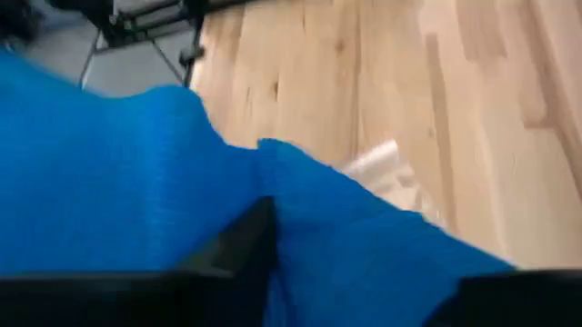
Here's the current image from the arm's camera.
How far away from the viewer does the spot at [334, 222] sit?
9.2 cm

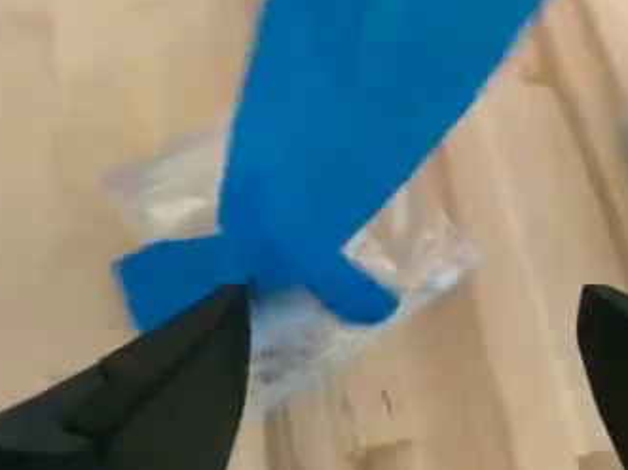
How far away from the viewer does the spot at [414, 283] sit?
35.1 cm

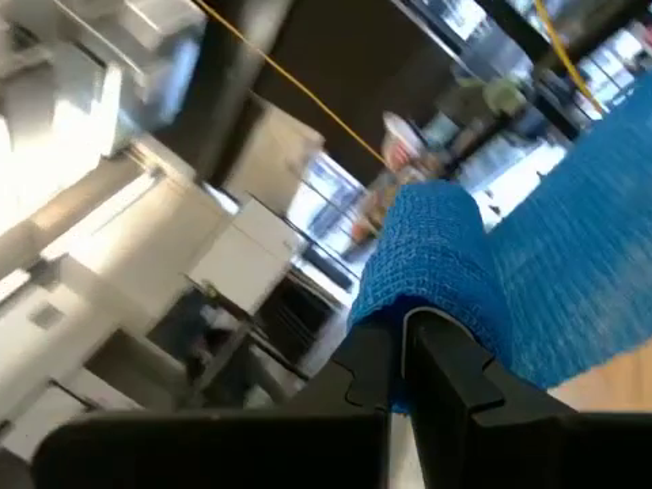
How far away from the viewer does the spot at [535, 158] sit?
328.3 cm

